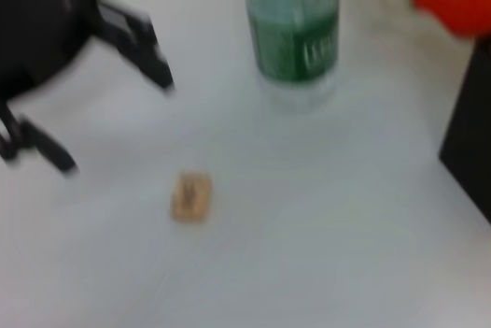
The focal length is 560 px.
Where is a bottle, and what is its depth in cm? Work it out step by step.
Position in the image: (294, 32)
Edge pixels: (255, 54), (337, 54)
Size in the image = 337 − 255 = 82 px
Physical size ≈ 5.5 cm
Distance from the camera = focal length × physical size ÷ size in the image = 560 × 5.5 ÷ 82 = 37.6 cm
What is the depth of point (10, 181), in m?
0.393
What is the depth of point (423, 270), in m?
0.349
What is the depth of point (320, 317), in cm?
33.8
